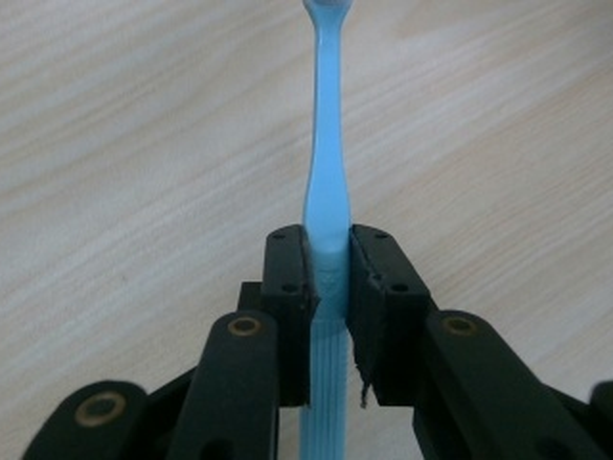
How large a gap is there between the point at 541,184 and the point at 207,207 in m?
0.126

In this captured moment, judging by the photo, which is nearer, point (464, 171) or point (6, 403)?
point (6, 403)

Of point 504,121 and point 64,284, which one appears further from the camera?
point 504,121

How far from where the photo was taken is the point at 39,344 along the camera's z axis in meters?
0.134

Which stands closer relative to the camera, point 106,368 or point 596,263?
point 106,368

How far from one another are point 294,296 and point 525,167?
5.02 inches

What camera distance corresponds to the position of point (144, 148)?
0.149 meters

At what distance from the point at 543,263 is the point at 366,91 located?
92 millimetres

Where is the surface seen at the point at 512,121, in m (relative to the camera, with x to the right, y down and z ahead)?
(0.080, -0.042, 0.165)

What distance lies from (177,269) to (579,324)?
14.5cm

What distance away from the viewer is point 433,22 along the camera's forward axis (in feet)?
0.557

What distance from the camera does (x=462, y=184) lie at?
0.158m

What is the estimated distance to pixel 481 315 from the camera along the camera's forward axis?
0.150 meters

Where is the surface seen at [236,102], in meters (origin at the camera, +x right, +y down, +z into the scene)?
(-0.026, -0.048, 0.156)

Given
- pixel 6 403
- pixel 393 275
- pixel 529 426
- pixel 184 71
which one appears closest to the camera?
pixel 529 426

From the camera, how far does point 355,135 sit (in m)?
0.157

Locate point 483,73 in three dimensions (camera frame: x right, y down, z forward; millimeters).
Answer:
(71, -62, 167)

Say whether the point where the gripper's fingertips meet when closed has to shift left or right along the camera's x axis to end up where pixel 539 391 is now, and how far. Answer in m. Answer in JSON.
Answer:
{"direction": "right", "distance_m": 0.024}

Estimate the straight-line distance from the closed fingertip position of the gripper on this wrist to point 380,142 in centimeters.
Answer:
6.4

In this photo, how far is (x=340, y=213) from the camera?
0.316 feet

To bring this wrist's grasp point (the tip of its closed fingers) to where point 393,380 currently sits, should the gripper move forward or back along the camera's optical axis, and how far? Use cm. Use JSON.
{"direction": "back", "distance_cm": 3.6}

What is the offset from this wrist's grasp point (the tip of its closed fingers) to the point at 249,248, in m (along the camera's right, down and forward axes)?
(-0.026, -0.001, 0.032)

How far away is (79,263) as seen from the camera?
14.0cm

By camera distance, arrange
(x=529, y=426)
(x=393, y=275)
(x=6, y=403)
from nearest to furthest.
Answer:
(x=529, y=426), (x=393, y=275), (x=6, y=403)

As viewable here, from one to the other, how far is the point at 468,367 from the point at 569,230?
12.7cm

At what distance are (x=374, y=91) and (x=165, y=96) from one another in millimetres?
79

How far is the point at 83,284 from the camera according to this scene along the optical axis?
0.454 ft
